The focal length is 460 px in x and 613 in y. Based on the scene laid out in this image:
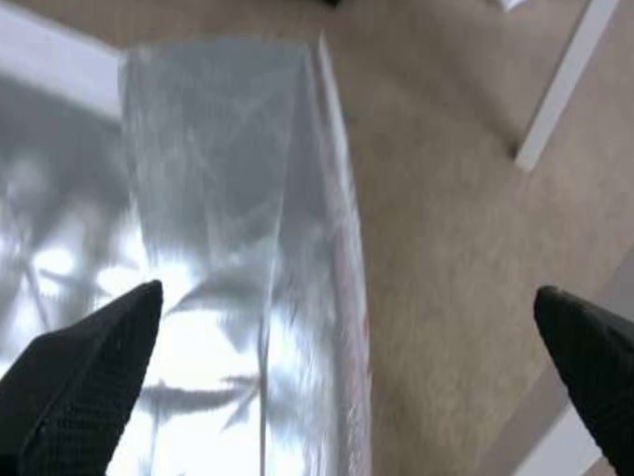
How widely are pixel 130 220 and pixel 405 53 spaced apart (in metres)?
0.699

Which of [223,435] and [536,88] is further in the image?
[536,88]

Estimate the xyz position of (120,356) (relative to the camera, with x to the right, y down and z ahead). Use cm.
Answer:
(-4.0, 1.8, 8.9)

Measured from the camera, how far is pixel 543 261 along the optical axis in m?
0.613

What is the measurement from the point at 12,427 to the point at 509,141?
815mm

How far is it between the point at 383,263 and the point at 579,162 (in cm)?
43.7

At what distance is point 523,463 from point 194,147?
0.229 metres

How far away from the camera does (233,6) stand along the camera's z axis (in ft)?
2.823

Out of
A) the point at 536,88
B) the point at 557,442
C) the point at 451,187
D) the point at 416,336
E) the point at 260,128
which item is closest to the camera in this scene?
the point at 557,442

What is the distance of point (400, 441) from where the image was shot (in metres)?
0.425

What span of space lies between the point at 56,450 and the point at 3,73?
0.222 meters

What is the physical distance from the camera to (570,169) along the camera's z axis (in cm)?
75.6

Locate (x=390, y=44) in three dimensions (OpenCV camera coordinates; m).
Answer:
(0.137, -0.275, 0.887)

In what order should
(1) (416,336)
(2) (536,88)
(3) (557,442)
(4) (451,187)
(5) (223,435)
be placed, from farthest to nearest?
(2) (536,88) > (4) (451,187) > (1) (416,336) > (5) (223,435) > (3) (557,442)

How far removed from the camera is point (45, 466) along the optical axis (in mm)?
63

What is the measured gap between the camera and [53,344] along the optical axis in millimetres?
81

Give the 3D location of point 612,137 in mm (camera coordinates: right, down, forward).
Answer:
(540, -137, 851)

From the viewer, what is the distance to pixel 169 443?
0.377 meters

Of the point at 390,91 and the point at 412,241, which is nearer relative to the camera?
the point at 412,241

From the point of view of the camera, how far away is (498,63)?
0.930 metres

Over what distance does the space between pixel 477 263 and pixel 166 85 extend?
0.455 meters

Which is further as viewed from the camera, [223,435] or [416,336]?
[416,336]

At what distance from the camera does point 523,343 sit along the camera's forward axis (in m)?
0.524
